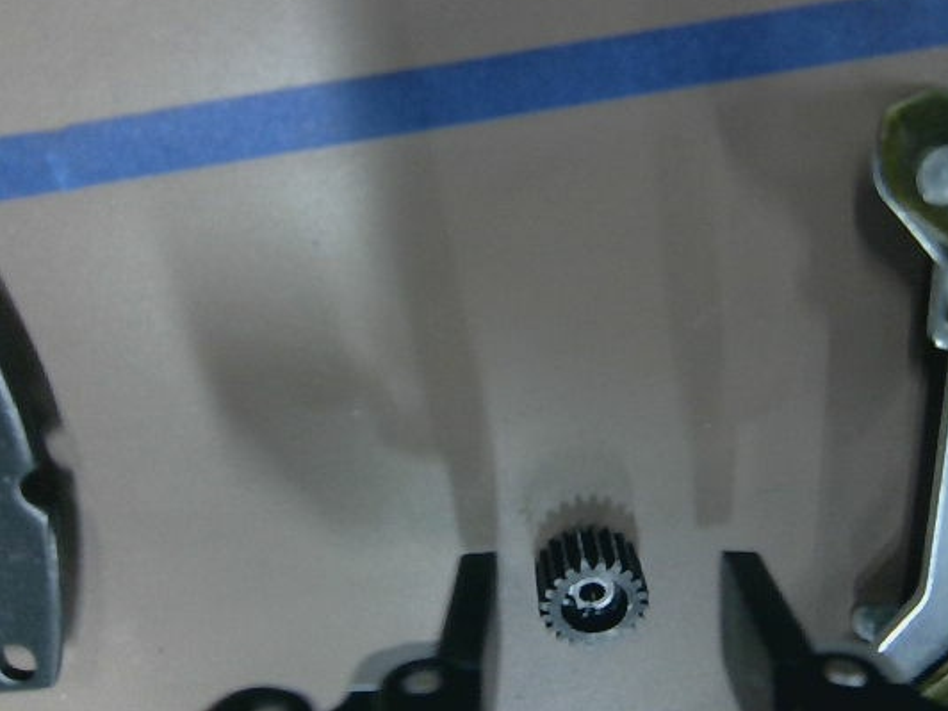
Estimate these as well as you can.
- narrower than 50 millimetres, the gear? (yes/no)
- yes
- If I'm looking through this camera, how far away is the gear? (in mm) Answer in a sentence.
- The gear has a depth from the camera of 160 millimetres.
